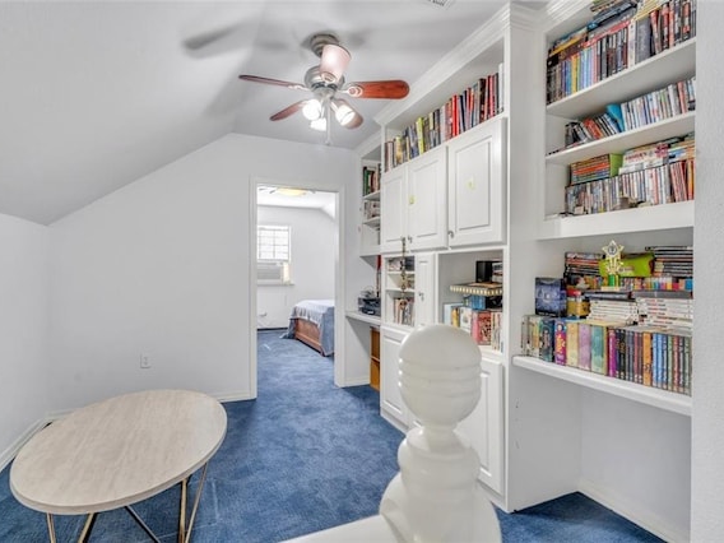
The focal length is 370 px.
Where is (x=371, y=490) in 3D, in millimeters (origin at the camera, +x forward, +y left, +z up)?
(1950, -46, -1135)

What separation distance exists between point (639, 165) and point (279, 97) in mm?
2134

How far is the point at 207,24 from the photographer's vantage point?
1634 millimetres

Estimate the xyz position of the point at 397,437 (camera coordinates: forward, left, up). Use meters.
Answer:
(2.53, -0.23, -1.12)

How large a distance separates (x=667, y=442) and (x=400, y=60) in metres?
2.32

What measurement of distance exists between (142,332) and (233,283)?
0.81 meters

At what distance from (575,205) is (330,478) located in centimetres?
190

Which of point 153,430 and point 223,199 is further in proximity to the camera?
point 223,199

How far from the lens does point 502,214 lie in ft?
6.02

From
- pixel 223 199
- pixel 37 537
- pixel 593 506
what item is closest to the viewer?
pixel 37 537

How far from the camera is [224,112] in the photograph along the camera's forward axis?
2.67m

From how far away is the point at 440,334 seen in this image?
0.31 metres

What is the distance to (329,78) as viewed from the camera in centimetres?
190

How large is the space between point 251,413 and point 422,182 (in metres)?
2.18

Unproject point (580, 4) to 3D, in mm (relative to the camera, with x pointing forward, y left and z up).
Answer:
(1641, -935, 1146)

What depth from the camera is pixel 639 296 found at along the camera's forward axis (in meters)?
1.57

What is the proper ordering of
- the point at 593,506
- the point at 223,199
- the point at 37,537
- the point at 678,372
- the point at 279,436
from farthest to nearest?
the point at 223,199 > the point at 279,436 > the point at 593,506 > the point at 37,537 > the point at 678,372

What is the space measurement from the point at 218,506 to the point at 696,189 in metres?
2.12

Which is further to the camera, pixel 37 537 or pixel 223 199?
pixel 223 199

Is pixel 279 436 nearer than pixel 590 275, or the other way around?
pixel 590 275

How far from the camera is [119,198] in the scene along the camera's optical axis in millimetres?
2898

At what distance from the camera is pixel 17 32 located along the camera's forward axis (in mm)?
1054

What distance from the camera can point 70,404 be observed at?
277 centimetres
